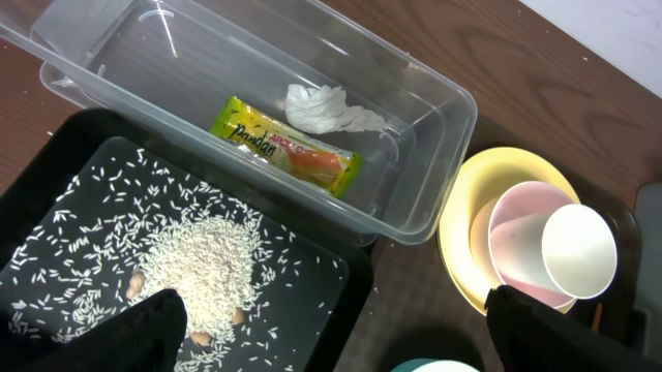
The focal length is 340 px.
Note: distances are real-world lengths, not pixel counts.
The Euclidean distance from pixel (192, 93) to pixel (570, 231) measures 36 cm.
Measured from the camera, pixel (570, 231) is 28 cm away.
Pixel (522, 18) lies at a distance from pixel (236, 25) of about 37 cm.
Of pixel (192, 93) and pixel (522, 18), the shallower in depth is pixel (192, 93).
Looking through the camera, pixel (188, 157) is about 29 cm away.
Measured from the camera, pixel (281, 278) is 30 cm away.
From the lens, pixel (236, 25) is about 33 cm away.
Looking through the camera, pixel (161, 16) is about 32 cm away.
